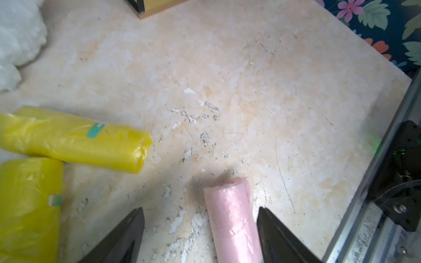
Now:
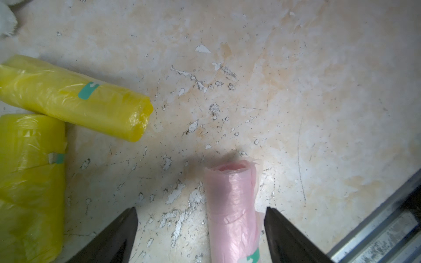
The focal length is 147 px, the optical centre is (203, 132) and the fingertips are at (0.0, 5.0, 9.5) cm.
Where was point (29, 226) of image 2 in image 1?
out of view
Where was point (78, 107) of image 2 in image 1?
[86, 145]
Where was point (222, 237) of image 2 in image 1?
[230, 250]
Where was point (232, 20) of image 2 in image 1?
[209, 69]
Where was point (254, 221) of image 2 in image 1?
[255, 230]
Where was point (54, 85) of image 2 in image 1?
[63, 128]
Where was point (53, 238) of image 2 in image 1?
out of view
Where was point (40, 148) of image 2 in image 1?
[41, 191]
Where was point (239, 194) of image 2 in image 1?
[239, 204]
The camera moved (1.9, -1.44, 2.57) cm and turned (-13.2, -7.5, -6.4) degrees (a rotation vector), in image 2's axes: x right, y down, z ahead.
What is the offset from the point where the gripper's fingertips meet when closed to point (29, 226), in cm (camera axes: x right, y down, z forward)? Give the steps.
Match in image 1: out of view, so can't triangulate
Estimated depth ~ 13.7 cm
Right of the camera ~ -16.3 cm
Down from the camera ~ 8.3 cm
From the fingertips = (right, down, depth) - fingertips = (-16.3, 8.3, 13.7) - (0.0, 5.0, 9.5) = (-16.3, 3.3, 4.2) cm
Between the fingers? no
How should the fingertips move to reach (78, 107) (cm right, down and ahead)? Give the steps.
Match in image 1: (86, 145)
Lens distortion: small
Without the rotation = (86, 145) rotated by (13.2, 7.5, 6.4) degrees = (114, 100)
Parallax in x = 114 - 78 = 36 px
Pixels from centre = 114 - 203 = -89 px
Depth = (focal length * move right - pixels from centre * move ahead) / parallax = (147 * 1.9 - (-89) * 2.57) / 36 = (279.3 - (-228.73)) / 36 = 508.03 / 36 = 14.1 cm
Right of the camera = (x - centre x) * depth / focal length = (78 - 203) * 14.1 / 147 = -12.0 cm
Down from the camera = (y - centre y) * depth / focal length = (107 - 132) * 14.1 / 147 = -2.4 cm
From the fingertips = (right, down, depth) - fingertips = (-12.0, -2.4, 14.1) - (0.0, 5.0, 9.5) = (-12.0, -7.4, 4.6) cm
Between the fingers? no
